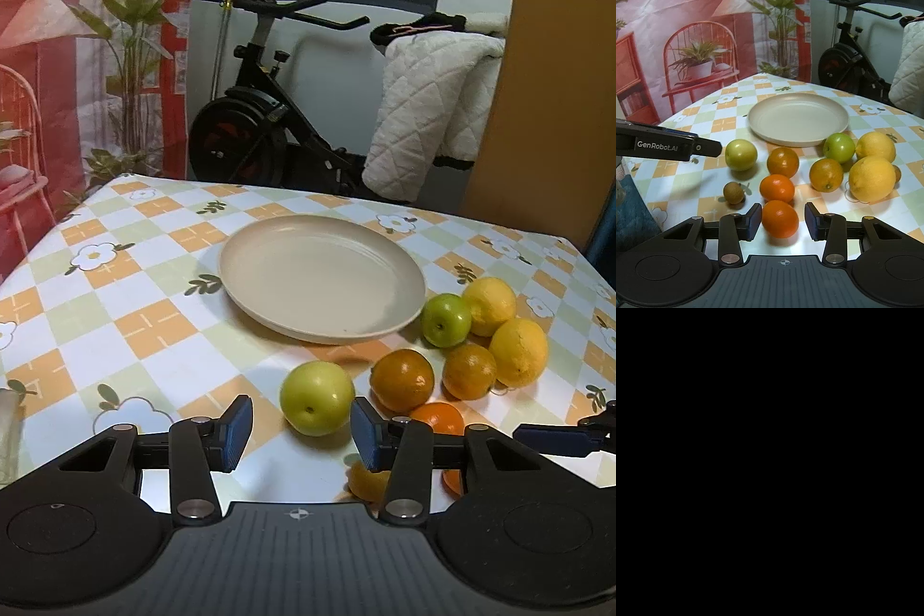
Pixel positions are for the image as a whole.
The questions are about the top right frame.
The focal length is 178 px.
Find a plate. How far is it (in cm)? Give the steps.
Position in the image: (798, 118)
Edge pixels: (746, 120), (849, 120)
Apparent size = 849 - 746 = 103 px
Physical size ≈ 19.4 cm
Distance = focal length * physical size / apparent size = 178 * 19.4 / 103 = 33.5 cm
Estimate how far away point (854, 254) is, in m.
0.162
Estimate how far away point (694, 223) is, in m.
0.079
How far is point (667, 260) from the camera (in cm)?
4.7
